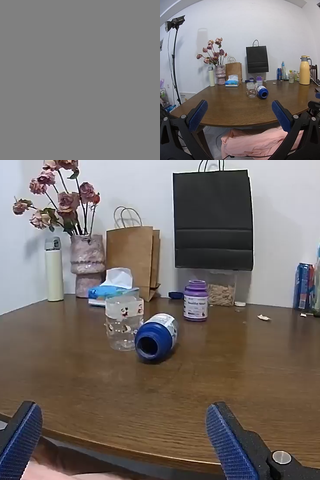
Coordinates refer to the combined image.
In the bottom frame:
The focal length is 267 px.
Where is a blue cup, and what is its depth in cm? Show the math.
Pixel: (155, 344)
Edges: (143, 324), (170, 351)
Size in the image = √((170 - 143)² + (351 - 324)²) = 38 px
Physical size ≈ 6.3 cm
Depth = focal length · physical size / size in the image = 267 · 6.3 / 38 = 44.3 cm
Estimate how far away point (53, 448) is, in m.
0.416
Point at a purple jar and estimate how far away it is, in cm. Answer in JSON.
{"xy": [195, 300], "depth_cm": 64.2}
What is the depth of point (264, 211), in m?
0.771
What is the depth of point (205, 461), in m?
0.215
